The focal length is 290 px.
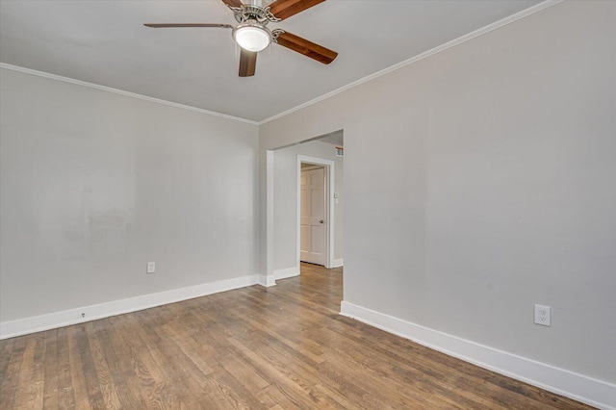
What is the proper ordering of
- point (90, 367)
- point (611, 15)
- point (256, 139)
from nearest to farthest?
1. point (611, 15)
2. point (90, 367)
3. point (256, 139)

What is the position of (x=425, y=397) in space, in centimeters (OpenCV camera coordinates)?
(73, 119, 176)

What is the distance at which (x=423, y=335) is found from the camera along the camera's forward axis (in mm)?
2439

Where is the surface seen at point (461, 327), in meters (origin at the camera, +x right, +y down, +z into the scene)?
(1.20, 0.96, 2.24)

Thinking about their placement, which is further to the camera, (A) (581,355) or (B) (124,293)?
(B) (124,293)

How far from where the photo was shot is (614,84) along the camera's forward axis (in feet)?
5.43

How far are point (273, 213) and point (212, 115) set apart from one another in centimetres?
169

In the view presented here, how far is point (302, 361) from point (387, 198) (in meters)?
1.59

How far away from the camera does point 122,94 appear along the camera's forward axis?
3.26 m

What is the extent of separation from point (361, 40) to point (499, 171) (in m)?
1.43

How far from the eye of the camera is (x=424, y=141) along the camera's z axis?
8.11ft

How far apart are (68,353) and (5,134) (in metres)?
2.07

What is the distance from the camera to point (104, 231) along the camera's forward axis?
3.14m

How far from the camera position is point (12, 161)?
2674 millimetres

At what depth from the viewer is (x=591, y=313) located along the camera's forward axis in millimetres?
1713

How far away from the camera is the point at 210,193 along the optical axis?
3947mm

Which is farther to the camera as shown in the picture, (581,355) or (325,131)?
(325,131)

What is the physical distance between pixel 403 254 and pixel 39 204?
11.5 ft

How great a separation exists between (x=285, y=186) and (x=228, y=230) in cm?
121

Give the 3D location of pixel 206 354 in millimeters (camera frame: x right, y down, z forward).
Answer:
(-823, 1213, 2320)

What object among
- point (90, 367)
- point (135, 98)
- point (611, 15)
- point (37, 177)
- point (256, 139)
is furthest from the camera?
point (256, 139)

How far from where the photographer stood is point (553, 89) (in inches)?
72.6
